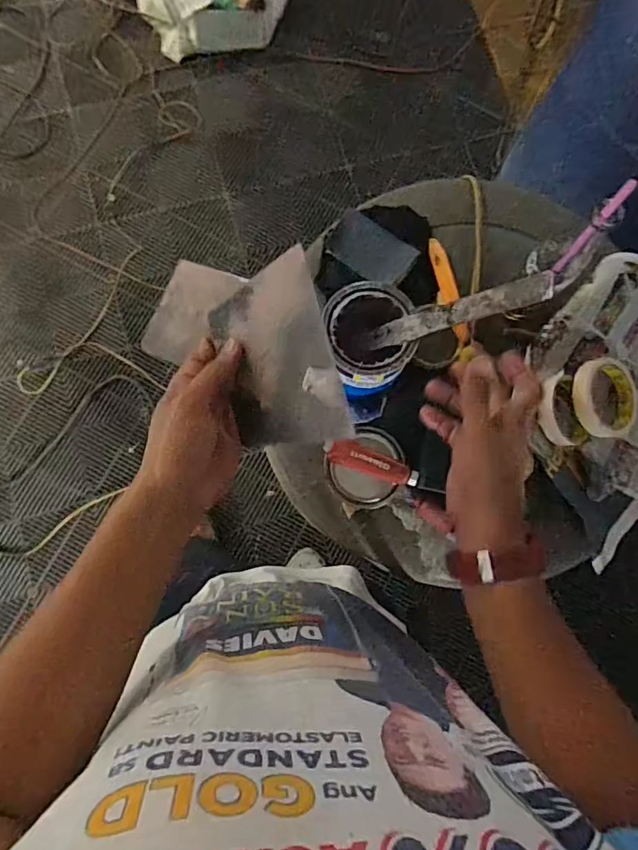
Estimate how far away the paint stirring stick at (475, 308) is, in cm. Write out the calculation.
Endpoints: (372, 340), (554, 282)
Actual span ≈ 18.9 cm
Span in pixels = √((554 - 372)² + (340 - 282)²) = 191 px
Focal length ≈ 520 px
Depth = focal length · actual span / span in pixels = 520 · 18.9 / 191 = 51.5 cm
